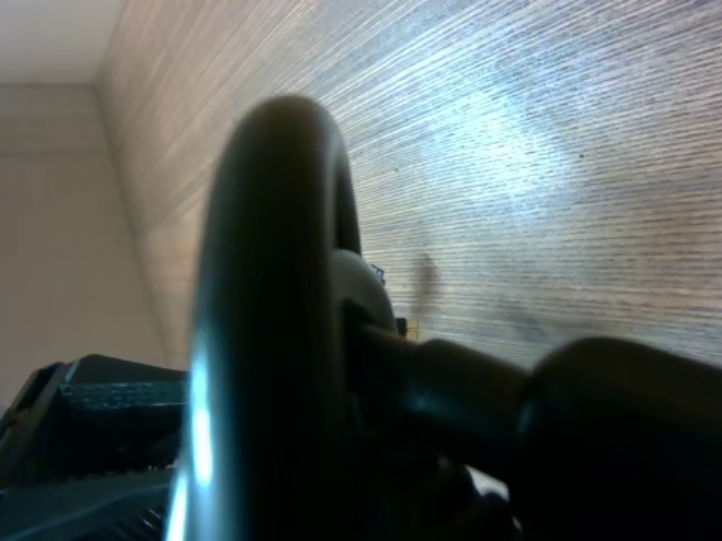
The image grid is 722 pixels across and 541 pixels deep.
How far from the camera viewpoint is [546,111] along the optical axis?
0.211 meters

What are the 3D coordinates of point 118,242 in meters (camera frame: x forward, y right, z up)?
(0.908, -0.441, 0.051)

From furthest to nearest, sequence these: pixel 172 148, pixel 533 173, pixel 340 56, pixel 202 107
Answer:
pixel 172 148
pixel 202 107
pixel 340 56
pixel 533 173

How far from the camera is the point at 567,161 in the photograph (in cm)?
20.9

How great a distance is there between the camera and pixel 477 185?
9.91 inches

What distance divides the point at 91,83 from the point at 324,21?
738 mm

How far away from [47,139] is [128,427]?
0.817 meters

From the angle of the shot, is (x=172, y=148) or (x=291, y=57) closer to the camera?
(x=291, y=57)

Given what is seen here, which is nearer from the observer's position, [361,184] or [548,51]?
[548,51]

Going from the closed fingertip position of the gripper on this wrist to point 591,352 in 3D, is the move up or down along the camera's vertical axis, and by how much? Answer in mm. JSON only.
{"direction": "up", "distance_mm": 26}

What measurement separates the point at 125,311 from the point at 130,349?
70mm

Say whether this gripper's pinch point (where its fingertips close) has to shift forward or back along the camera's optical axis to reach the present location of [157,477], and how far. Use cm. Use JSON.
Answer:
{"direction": "forward", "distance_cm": 7.7}

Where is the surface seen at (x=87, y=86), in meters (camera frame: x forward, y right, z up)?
(0.883, -0.483, 0.327)

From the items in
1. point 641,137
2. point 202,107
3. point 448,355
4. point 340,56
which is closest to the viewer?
point 448,355

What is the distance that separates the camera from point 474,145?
0.247m

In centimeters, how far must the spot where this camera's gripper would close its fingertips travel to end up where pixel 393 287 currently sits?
23.8

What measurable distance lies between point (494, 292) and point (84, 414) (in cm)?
20.3

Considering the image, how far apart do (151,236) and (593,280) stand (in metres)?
0.753

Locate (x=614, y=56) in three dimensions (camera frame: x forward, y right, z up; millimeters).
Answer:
(183, 99, 83)

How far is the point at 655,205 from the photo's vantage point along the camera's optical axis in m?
0.184

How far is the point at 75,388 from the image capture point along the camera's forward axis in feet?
0.692

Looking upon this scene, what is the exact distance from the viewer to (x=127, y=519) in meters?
0.166

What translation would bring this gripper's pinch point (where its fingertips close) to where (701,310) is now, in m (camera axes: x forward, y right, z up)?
(0.085, 0.126, 0.019)

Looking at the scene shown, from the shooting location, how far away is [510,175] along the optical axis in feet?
0.768

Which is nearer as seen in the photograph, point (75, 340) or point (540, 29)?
point (540, 29)

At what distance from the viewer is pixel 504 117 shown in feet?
0.753

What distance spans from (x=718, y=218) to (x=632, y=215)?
0.100 ft
